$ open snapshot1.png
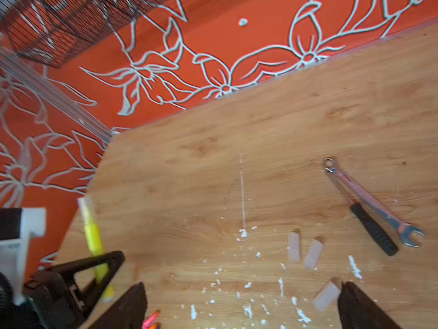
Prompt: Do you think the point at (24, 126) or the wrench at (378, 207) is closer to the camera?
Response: The wrench at (378, 207)

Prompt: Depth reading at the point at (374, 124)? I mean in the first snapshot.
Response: 35.5cm

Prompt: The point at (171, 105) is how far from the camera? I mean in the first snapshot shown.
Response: 73.1cm

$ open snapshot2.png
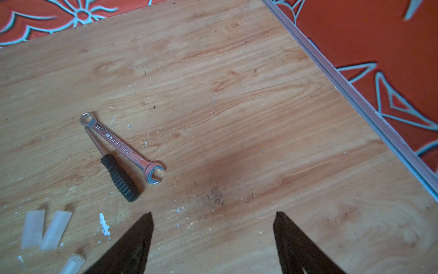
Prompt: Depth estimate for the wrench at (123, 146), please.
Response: 21.9cm

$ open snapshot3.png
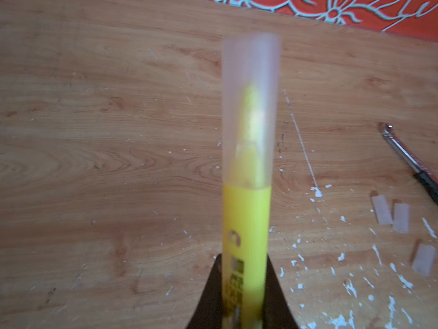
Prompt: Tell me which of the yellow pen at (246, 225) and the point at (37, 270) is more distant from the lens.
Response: The point at (37, 270)

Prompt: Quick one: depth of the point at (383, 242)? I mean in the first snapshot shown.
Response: 25.8cm

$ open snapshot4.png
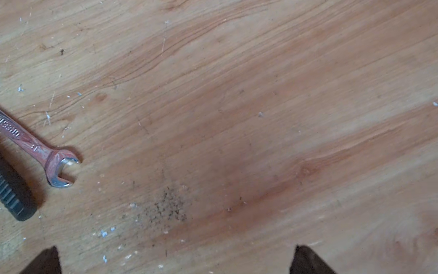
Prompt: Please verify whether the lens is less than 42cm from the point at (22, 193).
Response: Yes

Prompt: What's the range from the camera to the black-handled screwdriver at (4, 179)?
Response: 18.2cm

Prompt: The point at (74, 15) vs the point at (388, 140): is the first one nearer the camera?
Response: No

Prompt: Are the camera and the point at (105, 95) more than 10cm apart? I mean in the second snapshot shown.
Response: Yes

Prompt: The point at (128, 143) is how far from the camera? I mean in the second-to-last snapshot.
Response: 24.6cm

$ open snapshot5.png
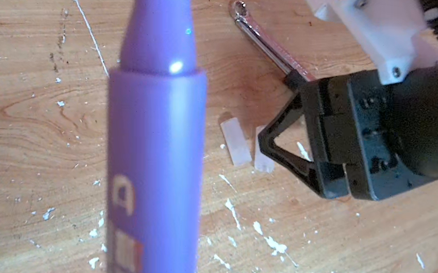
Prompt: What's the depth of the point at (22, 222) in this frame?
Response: 21.2cm

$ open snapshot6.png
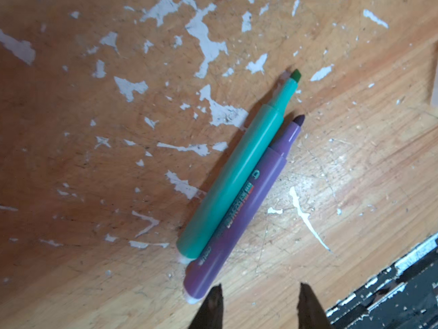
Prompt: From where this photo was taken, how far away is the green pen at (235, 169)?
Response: 13.0cm

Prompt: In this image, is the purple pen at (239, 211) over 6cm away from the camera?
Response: Yes

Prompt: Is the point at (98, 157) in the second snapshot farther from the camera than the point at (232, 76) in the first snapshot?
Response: No

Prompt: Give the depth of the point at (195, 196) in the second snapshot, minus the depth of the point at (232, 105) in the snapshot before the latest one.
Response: -14.2cm

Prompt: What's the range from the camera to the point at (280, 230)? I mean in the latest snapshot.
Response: 14.6cm

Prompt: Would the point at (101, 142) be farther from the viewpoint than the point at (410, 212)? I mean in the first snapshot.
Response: Yes

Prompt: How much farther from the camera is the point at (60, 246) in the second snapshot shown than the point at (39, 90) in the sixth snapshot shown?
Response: 3.9cm

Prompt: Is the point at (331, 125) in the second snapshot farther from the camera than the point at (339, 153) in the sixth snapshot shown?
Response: Yes

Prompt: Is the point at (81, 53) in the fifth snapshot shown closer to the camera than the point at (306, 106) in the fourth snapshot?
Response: No

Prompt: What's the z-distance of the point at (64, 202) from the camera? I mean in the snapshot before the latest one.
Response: 23.0cm

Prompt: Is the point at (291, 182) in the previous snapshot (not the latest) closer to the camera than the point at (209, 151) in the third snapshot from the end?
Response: No

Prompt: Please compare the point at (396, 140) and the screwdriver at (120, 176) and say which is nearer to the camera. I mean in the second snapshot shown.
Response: The screwdriver at (120, 176)

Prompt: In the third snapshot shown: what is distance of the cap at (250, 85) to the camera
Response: 4.7cm

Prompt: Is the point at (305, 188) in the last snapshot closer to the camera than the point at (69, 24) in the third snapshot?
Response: Yes

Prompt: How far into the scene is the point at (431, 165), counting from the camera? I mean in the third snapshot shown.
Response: 27.5cm

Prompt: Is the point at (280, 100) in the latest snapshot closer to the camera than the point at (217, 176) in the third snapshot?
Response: Yes

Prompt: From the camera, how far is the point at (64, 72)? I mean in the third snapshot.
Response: 27.5cm

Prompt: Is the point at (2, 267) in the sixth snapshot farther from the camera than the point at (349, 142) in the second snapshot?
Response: No

